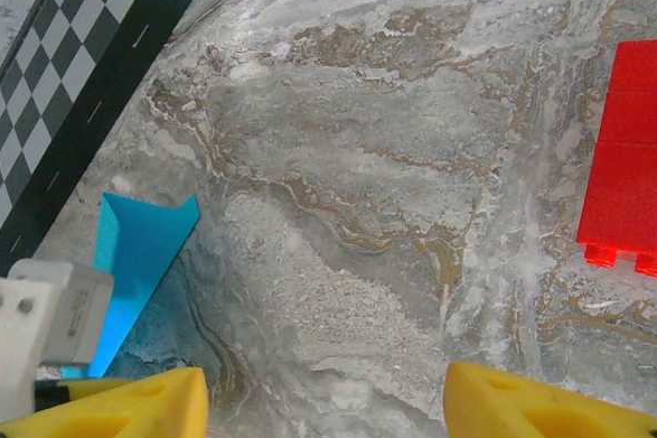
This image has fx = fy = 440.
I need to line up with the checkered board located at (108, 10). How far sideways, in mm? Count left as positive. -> 181
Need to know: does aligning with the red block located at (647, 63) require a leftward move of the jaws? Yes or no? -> No
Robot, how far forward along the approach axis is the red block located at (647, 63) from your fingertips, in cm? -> 9.3
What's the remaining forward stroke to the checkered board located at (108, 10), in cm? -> 33.9
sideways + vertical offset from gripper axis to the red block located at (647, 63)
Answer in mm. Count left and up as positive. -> -115, 57
